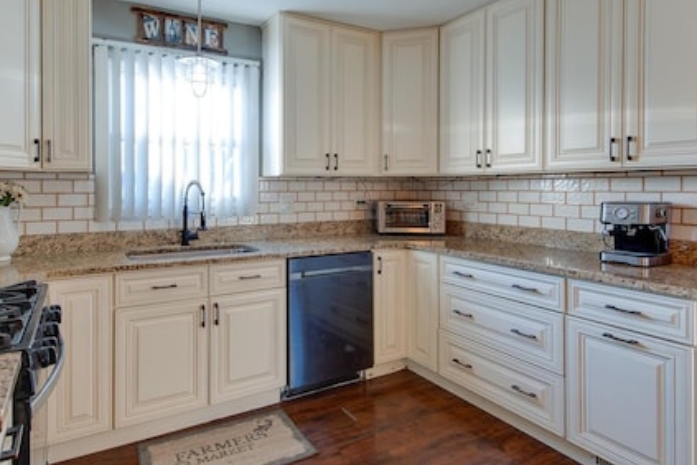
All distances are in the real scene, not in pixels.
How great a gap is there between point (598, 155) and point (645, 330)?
0.86 meters

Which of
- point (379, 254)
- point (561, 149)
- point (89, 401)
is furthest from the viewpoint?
point (379, 254)

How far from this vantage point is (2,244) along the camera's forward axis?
6.86ft

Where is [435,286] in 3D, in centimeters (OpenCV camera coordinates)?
(53, 33, 303)

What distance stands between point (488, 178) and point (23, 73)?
2.92 m

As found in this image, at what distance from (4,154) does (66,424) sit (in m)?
1.29

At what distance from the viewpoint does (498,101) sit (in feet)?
9.47

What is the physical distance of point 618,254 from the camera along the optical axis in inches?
92.5

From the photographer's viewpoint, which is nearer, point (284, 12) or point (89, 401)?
point (89, 401)

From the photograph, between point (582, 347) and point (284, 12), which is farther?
point (284, 12)

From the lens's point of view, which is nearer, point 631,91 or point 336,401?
point 631,91

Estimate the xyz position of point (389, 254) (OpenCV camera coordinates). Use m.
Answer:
(0.26, 0.14, 3.16)

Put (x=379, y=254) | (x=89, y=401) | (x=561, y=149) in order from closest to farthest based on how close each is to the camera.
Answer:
(x=89, y=401)
(x=561, y=149)
(x=379, y=254)

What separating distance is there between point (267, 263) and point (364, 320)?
2.60 feet

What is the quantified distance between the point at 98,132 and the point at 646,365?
293cm

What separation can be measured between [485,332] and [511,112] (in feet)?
4.21

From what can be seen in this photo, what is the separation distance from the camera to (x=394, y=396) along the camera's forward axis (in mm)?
2954

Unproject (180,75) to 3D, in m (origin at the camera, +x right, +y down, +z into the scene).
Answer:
(-1.08, -1.01, 2.79)

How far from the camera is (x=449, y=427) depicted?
8.61 feet

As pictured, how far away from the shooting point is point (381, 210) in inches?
137

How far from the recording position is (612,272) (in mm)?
2135

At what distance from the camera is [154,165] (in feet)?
9.07

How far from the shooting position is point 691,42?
206 centimetres
